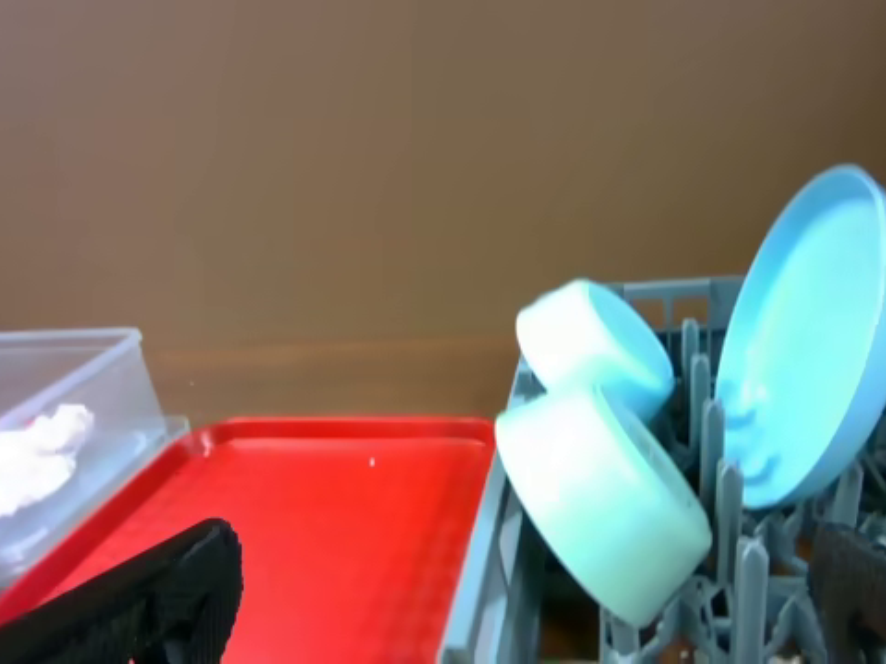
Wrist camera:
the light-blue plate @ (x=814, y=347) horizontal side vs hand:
Right.
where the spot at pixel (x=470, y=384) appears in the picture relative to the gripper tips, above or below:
Above.
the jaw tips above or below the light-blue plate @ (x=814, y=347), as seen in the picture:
Below.
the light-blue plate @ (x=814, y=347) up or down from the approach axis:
Down.
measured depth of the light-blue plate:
13.8 inches.
